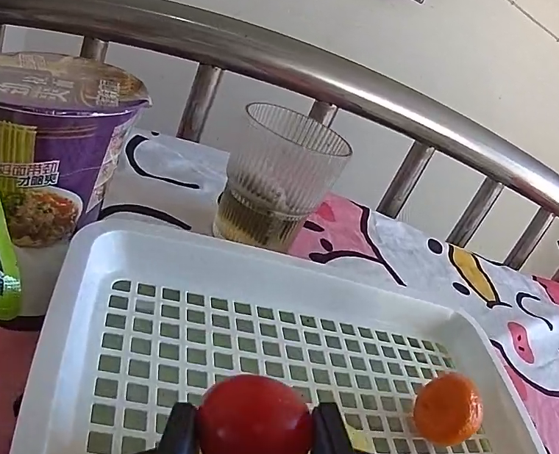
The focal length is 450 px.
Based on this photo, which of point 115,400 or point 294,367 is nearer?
point 115,400

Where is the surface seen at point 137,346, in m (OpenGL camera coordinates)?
(-0.076, -0.063, -0.228)

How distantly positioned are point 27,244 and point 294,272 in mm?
181

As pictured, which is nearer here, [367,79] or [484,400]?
[484,400]

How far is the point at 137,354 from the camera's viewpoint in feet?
0.73

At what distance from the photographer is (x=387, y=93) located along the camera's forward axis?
522 mm

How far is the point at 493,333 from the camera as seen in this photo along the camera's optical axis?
0.41 metres

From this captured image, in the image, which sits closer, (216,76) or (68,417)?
(68,417)

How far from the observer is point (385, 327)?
332mm

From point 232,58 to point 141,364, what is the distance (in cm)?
36.6

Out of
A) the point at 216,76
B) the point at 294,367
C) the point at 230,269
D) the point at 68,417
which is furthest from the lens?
the point at 216,76

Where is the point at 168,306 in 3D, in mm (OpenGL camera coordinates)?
(-66, -47, -262)

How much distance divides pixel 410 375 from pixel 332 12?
139.3 centimetres

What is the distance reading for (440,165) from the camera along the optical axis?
1703 millimetres

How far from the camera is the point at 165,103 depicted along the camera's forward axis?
150.4cm

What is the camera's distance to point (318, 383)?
259 millimetres

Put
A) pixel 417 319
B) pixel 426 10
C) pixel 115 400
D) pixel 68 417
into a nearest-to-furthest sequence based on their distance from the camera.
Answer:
pixel 68 417 < pixel 115 400 < pixel 417 319 < pixel 426 10

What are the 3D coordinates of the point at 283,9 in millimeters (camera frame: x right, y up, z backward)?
(22, 735, -1399)

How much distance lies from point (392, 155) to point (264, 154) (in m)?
1.45

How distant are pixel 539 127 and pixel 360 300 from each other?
176.3cm

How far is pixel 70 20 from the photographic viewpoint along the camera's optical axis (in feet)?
1.40

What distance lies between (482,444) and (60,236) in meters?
0.32

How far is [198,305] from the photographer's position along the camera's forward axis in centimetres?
27.4
